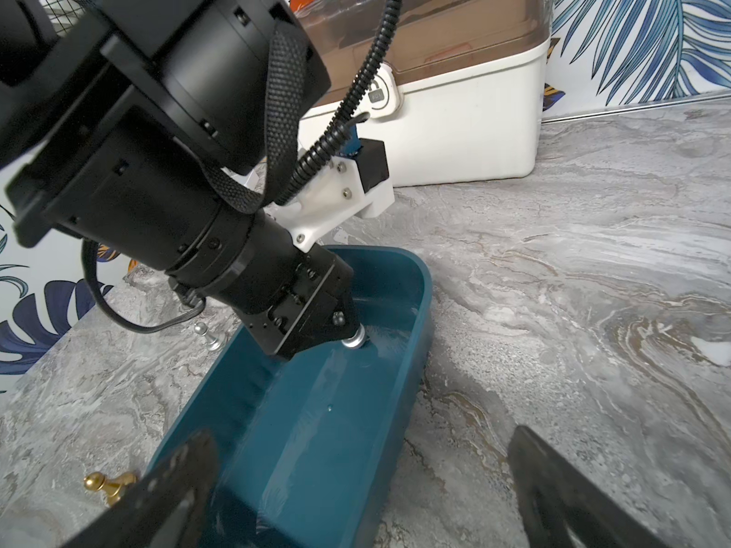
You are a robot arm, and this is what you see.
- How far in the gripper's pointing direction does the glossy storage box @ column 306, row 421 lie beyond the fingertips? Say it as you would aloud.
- One hundred twenty millimetres
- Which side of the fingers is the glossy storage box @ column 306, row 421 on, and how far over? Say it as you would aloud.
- Left fifty-two millimetres
